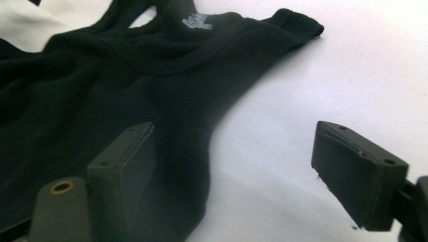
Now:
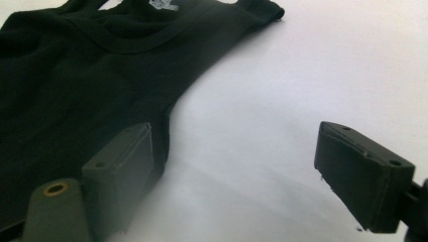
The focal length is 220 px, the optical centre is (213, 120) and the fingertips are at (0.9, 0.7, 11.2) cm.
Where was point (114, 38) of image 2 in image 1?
[147, 59]
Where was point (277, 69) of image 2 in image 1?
[318, 93]
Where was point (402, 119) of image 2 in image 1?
out of view
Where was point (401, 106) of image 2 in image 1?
out of view
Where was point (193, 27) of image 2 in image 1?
[229, 47]
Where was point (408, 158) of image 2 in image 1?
out of view
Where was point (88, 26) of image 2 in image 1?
[122, 48]
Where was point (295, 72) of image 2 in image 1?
[338, 97]
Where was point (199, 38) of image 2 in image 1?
[235, 59]
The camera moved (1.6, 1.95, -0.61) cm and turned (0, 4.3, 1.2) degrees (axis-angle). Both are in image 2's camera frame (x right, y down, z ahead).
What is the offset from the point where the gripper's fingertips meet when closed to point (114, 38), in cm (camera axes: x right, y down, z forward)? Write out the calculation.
In image 1: (147, 59)
Lens distortion: small
With the camera's turn undone = (147, 59) rotated by (0, -4.3, -1.2) degrees = (127, 59)
Parallax in y = 59 - 38 = 21 px
Pixels from centre = 59 - 120 = -61 px
Depth = (focal length * move down - pixels from centre * move ahead) / parallax = (220 * 1.95 - (-61) * (-0.61)) / 21 = (429 - 37.21) / 21 = 391.79 / 21 = 18.7 cm
Right of the camera = (x - centre x) * depth / focal length = (114 - 213) * 18.7 / 220 = -8.4 cm
Down from the camera = (y - centre y) * depth / focal length = (38 - 120) * 18.7 / 220 = -7.0 cm
Offset = (right, down, depth) - fingertips = (-8.4, -7.0, 18.7) - (0.9, 0.7, 11.2) = (-9.3, -7.7, 7.5) cm
Would closing now pinch that exact spot? no
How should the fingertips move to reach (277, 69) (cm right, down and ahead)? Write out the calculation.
In image 1: (318, 93)
Lens distortion: small
With the camera's turn undone = (318, 93) rotated by (0, -4.3, -1.2) degrees = (298, 92)
Parallax in y = 92 - 69 = 23 px
Pixels from centre = 92 - 120 = -28 px
Depth = (focal length * move down - pixels from centre * move ahead) / parallax = (220 * 1.95 - (-28) * (-0.61)) / 23 = (429 - 17.08) / 23 = 411.92 / 23 = 17.9 cm
Right of the camera = (x - centre x) * depth / focal length = (277 - 213) * 17.9 / 220 = 5.2 cm
Down from the camera = (y - centre y) * depth / focal length = (69 - 120) * 17.9 / 220 = -4.1 cm
Offset = (right, down, depth) - fingertips = (5.2, -4.1, 17.9) - (0.9, 0.7, 11.2) = (4.3, -4.8, 6.7) cm
Would closing now pinch that exact spot? no
